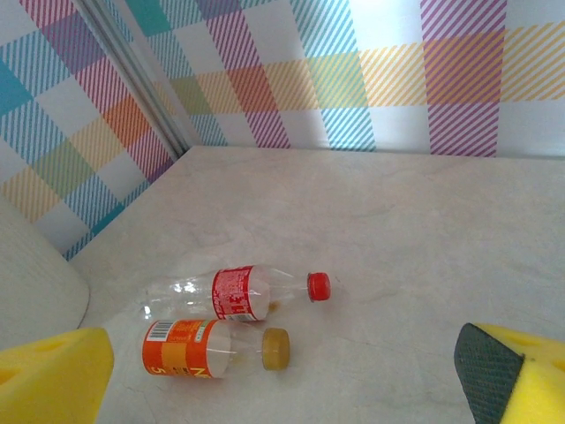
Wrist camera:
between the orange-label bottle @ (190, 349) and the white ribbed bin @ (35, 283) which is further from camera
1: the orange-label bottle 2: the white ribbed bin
2
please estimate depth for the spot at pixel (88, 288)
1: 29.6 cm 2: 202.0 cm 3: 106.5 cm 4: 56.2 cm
4
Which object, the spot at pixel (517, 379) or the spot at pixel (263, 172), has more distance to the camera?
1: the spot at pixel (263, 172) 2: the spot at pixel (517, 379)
1
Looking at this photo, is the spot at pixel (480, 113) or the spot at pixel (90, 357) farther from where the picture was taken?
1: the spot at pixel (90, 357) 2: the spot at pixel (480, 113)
2
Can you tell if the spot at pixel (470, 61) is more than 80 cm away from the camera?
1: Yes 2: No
2
